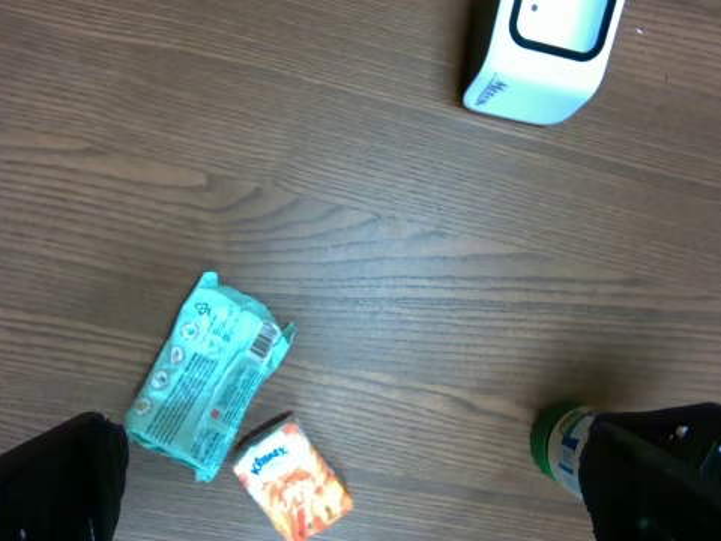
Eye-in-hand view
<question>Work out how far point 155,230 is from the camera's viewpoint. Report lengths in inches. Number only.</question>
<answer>13.6</answer>
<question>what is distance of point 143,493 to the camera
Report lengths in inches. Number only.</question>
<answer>13.2</answer>
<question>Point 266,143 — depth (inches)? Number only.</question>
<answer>14.3</answer>
